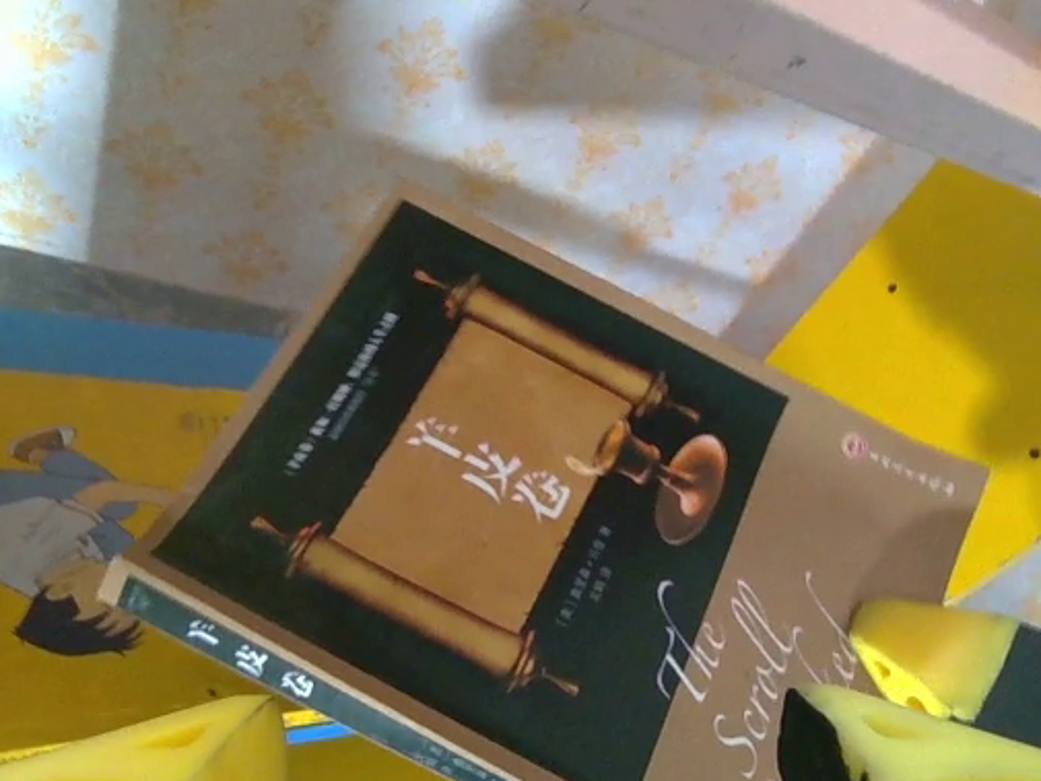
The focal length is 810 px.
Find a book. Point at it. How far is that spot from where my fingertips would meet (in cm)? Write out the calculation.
Where the fingertips would meet: pixel (536, 730), depth: about 9.4 cm
Book: pixel (516, 526), depth: about 21.9 cm
Forward = object depth - fingertip depth = 21.9 - 9.4 = 12.5 cm
Right of the fingertips: about -0.4 cm
Down from the fingertips: about -0.9 cm
Straight-line distance = sqrt(forward^2 + right^2 + down^2) = sqrt(12.5^2 + (-0.4)^2 + (-0.9)^2) = 12.5 cm
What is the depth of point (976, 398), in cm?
43.7
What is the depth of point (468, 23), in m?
0.514
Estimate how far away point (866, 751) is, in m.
0.073
